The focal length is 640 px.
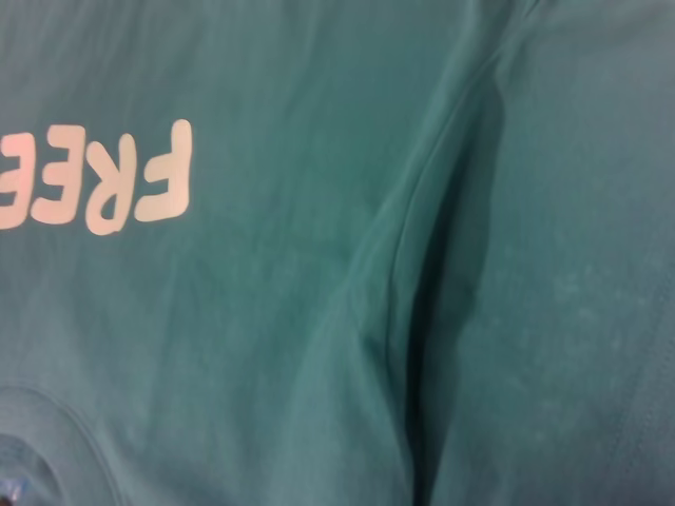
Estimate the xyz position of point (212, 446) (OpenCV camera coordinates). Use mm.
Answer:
(-54, 78, 263)

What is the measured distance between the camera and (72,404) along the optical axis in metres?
0.307

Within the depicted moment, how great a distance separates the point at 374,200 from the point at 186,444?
12.9 cm

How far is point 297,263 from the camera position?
10.26 inches

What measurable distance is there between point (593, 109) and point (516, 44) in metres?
0.037

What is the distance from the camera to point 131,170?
320mm

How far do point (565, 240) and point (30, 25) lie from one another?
0.345 m

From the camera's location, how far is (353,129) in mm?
259

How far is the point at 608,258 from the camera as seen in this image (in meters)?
0.204

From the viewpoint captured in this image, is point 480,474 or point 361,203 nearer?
point 480,474

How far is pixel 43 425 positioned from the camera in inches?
12.32

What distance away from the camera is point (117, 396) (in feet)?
0.965

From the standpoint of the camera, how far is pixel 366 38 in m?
0.265

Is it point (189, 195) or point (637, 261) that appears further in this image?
point (189, 195)

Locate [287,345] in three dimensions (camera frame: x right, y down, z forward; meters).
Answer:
(-0.023, 0.036, 0.256)

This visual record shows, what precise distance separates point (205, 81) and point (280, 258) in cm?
10.2

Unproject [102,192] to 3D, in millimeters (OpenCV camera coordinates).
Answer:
(-123, -32, 328)

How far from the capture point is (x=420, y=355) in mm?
228

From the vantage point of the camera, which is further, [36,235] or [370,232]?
[36,235]

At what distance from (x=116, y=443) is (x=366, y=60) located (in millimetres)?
199

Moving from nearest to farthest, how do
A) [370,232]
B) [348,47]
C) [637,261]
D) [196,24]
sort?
[637,261] < [370,232] < [348,47] < [196,24]

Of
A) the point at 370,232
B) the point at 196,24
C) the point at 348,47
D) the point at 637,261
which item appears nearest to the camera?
the point at 637,261
